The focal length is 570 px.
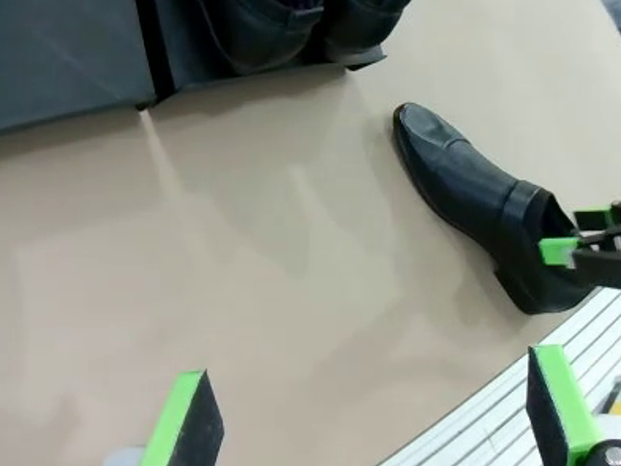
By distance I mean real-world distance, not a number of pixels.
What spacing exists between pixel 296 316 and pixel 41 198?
22.5cm

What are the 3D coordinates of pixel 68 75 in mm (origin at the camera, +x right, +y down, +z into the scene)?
(-172, -108, 370)

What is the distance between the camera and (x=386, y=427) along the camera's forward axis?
0.478m

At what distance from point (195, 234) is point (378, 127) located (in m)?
0.229

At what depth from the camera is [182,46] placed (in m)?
0.418

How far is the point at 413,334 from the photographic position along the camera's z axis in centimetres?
52.0

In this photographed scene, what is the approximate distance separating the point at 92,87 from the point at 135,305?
0.162 meters

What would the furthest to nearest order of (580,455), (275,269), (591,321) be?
(591,321)
(275,269)
(580,455)

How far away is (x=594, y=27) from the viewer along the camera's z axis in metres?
0.883

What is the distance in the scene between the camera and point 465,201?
1.760 feet

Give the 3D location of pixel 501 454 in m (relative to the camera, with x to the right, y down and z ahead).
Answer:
(0.218, 0.260, 0.611)

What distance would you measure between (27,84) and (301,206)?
25.4cm

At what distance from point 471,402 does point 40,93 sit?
512 mm

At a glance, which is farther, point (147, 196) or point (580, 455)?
point (147, 196)

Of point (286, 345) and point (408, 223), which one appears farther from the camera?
point (408, 223)

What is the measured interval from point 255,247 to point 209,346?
93 mm

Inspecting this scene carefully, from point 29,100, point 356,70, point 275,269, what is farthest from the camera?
point 356,70

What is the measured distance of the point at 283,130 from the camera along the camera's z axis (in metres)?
0.523

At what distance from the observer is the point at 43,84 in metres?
0.360

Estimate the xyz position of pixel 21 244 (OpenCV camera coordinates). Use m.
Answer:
(-0.215, 0.010, 0.390)

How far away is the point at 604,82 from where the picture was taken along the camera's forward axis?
83.3 centimetres

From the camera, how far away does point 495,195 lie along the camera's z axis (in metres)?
0.526

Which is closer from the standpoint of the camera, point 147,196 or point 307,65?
point 147,196
